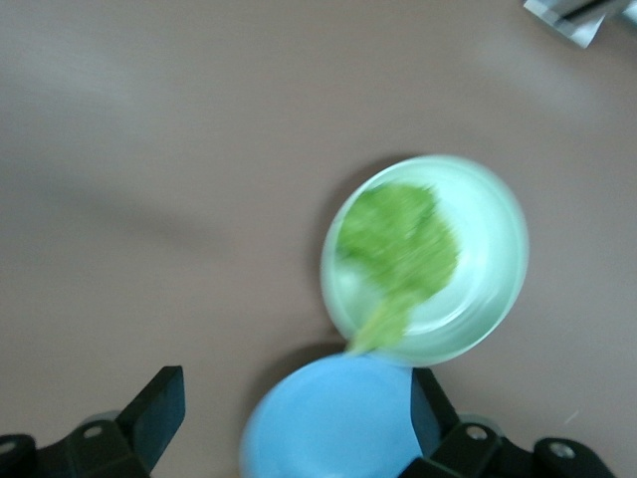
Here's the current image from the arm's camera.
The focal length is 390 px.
Query: Are my finger tips less than 100 mm off from the mint plate at (494,229)? Write 1 for yes and 0 for no.
Result: 0
Query: How far ahead, along the approach direction, is the lettuce at (398,244) from the gripper fingers in mm? Roughly is fine. Tell me briefly.
Result: About 194 mm.
Query: State the lateral offset of the lettuce at (398,244) with respect to the gripper tips. (in mm) Roughly is fine. Tell me briefly.
Result: About 80 mm right, I think.
Query: In the wrist-mounted camera's frame, is an up or a down shift needed to point at the lettuce at (398,244)? Tell me briefly.
Result: In the picture, up.
